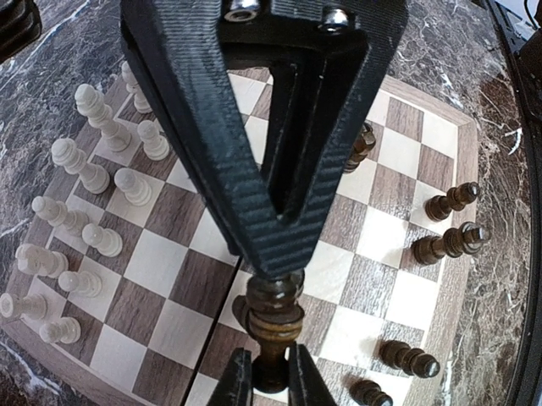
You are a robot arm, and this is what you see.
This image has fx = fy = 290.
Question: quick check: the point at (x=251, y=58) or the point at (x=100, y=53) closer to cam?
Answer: the point at (x=251, y=58)

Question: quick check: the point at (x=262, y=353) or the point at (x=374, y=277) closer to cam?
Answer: the point at (x=262, y=353)

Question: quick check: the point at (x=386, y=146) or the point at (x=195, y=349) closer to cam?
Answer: the point at (x=195, y=349)

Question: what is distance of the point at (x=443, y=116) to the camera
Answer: approximately 19.2 centimetres

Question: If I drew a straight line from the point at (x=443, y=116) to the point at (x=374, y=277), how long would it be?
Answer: approximately 14.1 centimetres

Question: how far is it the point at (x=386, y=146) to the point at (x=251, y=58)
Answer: approximately 13.6 centimetres

